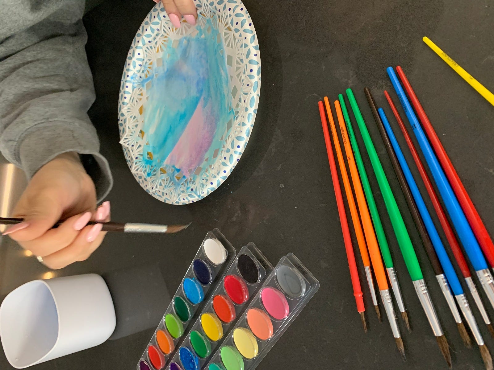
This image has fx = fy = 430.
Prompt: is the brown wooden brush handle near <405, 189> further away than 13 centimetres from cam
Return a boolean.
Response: true

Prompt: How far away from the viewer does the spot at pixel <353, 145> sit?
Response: 33.3 centimetres

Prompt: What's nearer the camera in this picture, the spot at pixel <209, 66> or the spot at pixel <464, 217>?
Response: the spot at pixel <464, 217>

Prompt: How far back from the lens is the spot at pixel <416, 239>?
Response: 30.4 centimetres

